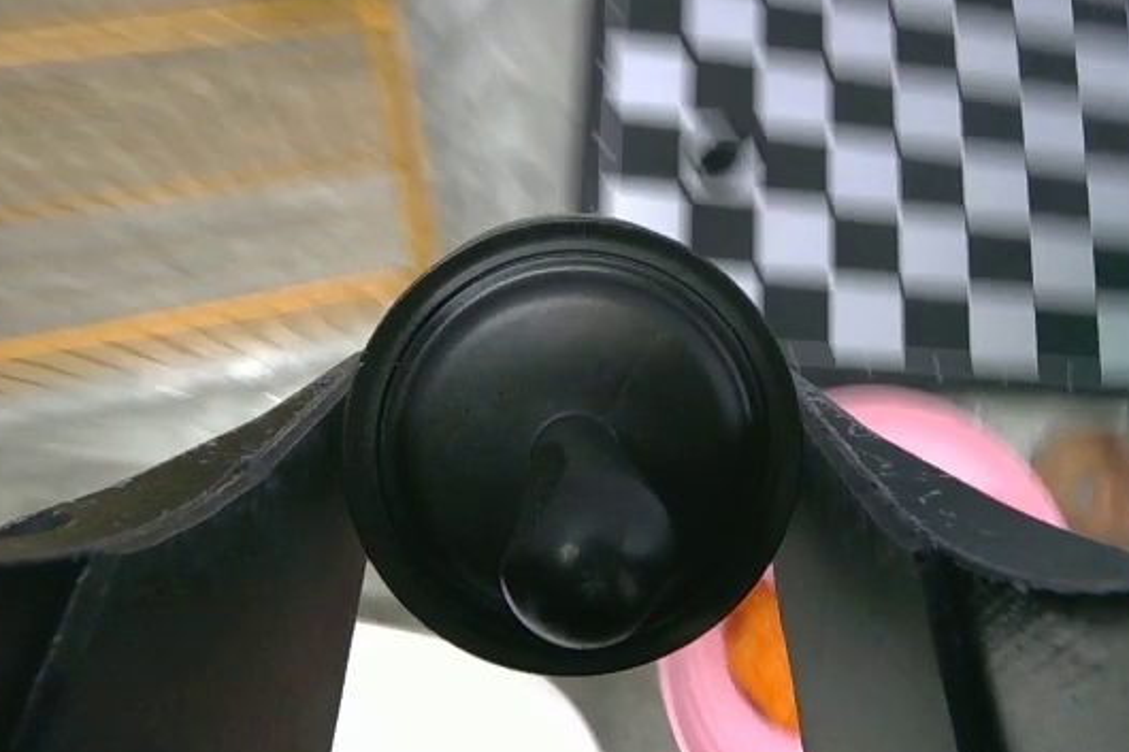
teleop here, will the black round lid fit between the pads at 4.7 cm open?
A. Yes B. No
B
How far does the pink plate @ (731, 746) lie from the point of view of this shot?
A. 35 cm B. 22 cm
A
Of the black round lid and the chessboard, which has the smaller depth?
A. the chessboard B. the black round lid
B
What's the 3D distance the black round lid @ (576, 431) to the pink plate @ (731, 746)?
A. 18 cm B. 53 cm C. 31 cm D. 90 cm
C
